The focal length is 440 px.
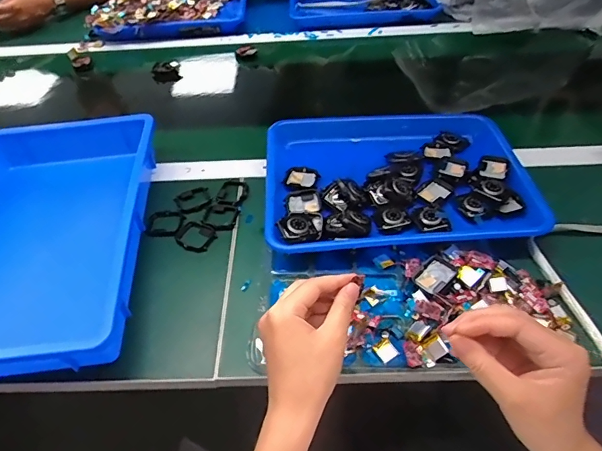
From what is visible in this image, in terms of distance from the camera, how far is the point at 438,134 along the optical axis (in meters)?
0.616

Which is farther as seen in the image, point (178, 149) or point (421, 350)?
point (178, 149)

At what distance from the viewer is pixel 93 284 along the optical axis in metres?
0.684

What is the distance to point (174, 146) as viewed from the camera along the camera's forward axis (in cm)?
69.8

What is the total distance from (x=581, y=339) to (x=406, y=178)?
0.255 m

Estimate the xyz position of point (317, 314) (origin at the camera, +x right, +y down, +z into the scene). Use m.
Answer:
(0.015, 0.081, 0.401)

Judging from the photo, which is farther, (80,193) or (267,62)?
(267,62)

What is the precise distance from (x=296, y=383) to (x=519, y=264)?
30.4 cm

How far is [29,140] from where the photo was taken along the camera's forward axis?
62.0cm

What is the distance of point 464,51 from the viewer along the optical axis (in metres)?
0.824

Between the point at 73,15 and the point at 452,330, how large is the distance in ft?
3.639

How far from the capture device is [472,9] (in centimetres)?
75.8

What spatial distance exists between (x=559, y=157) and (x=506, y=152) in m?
0.144

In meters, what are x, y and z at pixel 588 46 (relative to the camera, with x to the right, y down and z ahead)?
(0.501, -0.312, 0.769)

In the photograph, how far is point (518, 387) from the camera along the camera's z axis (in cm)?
30.4

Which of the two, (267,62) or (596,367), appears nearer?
(596,367)

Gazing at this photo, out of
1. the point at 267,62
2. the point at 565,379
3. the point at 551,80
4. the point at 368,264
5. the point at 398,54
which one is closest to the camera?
the point at 565,379

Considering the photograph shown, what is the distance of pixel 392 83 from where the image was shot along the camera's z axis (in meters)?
1.107

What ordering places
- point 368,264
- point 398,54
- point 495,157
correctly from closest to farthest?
point 368,264, point 495,157, point 398,54

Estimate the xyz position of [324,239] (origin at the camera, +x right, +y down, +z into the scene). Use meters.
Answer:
(0.027, 0.016, 0.498)

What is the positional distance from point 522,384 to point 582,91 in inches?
33.83

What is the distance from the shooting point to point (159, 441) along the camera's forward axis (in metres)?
0.986

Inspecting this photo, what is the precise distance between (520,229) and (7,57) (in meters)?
1.104
